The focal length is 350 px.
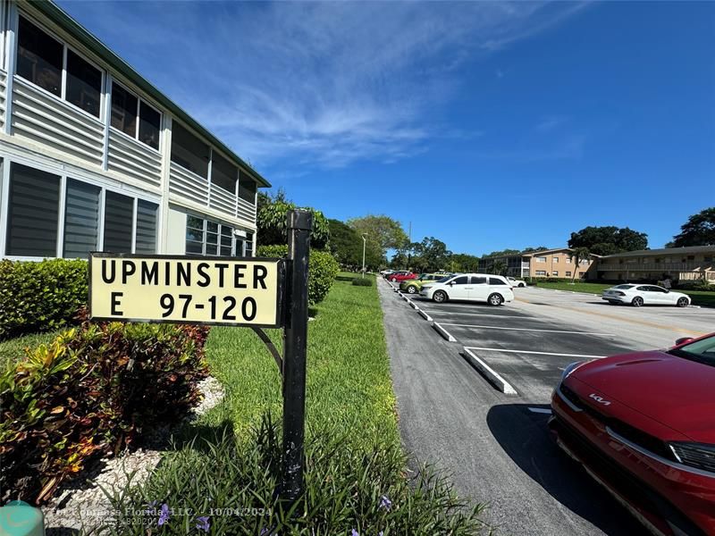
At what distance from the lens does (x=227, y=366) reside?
4.96 meters

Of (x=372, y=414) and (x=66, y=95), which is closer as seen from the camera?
(x=372, y=414)

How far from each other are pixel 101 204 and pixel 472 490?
8.80 meters

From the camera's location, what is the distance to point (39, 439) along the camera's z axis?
6.80 ft

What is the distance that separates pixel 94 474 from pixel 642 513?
3.73m

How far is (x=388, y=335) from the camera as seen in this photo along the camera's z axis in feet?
28.5

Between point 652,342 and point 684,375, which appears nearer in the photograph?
point 684,375

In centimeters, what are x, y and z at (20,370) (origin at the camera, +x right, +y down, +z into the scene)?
(-201, 61, 207)

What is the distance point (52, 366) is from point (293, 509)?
69.9 inches

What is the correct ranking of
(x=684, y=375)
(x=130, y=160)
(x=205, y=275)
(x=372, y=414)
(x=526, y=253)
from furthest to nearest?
(x=526, y=253), (x=130, y=160), (x=372, y=414), (x=684, y=375), (x=205, y=275)

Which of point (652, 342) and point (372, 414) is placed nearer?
point (372, 414)

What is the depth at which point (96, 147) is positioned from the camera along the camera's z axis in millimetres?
7484

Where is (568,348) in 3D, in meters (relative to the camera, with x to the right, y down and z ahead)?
(5.06, 1.93, 8.28)

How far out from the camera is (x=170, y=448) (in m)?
2.97

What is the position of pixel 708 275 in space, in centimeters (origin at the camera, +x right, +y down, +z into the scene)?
(4379, 95, 4322)

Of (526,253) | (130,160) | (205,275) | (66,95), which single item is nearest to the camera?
(205,275)

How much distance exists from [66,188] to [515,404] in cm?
869

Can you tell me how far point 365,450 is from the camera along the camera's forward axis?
271cm

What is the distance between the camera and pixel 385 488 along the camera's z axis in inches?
87.7

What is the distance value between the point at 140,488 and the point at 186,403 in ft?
4.77

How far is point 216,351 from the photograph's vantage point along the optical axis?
18.5 feet

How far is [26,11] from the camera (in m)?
5.75

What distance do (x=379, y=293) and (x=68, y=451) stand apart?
20967 millimetres
